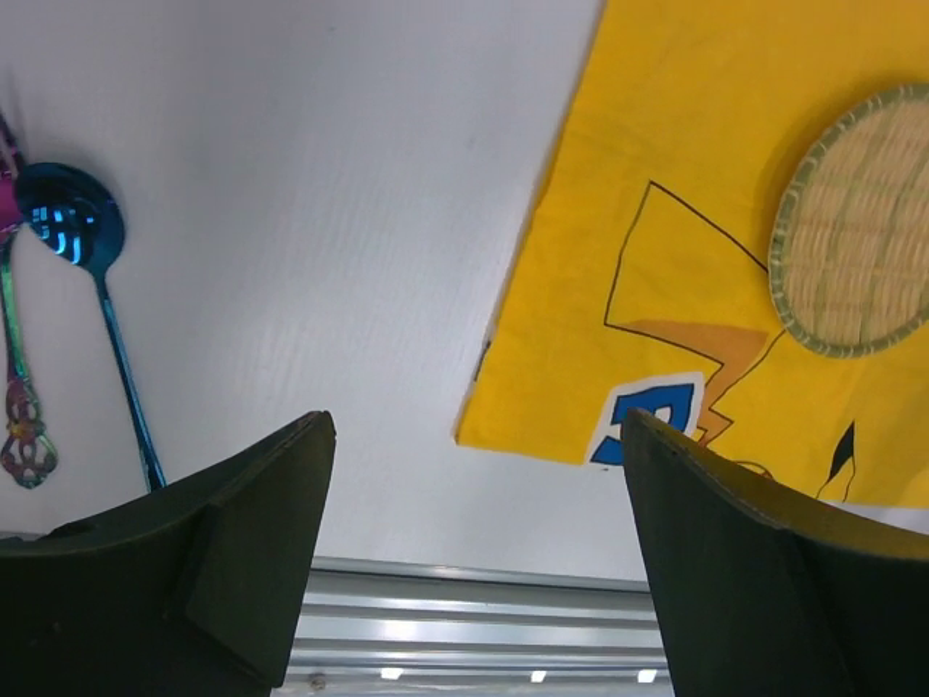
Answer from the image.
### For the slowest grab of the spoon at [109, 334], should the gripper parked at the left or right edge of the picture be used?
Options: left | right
right

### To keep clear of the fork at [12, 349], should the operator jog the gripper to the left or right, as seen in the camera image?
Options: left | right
right

